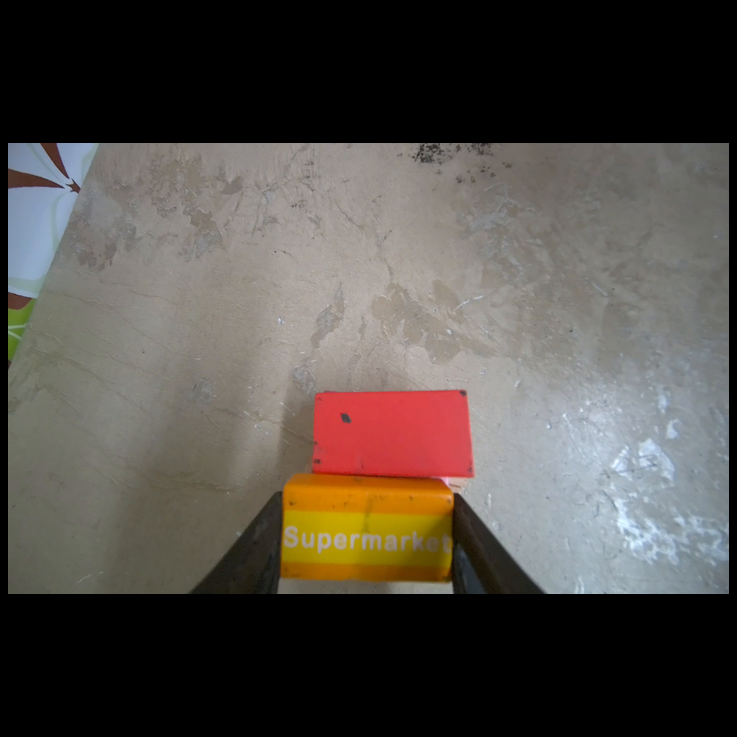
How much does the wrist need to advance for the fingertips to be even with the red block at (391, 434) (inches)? 0.5 inches
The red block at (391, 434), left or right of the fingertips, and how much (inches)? right by 0.4 inches
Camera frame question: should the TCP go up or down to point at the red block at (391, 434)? up
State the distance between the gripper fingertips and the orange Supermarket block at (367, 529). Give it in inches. 0.4 inches
